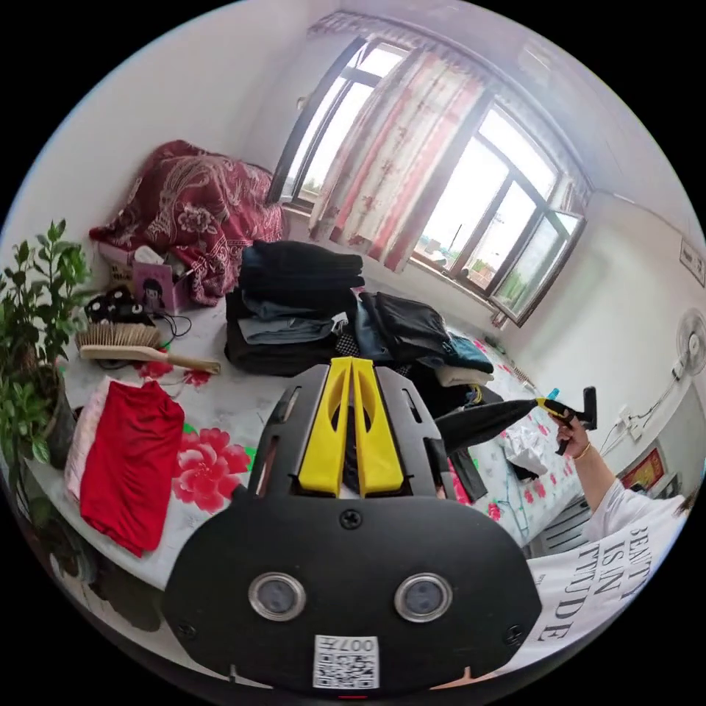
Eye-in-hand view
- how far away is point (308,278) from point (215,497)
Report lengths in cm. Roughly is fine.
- 59 cm
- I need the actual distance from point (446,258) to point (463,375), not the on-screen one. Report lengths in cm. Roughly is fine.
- 167 cm
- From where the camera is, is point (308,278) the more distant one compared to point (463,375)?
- no
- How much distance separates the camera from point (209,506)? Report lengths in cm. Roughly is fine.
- 30 cm
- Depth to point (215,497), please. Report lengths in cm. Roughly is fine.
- 32 cm
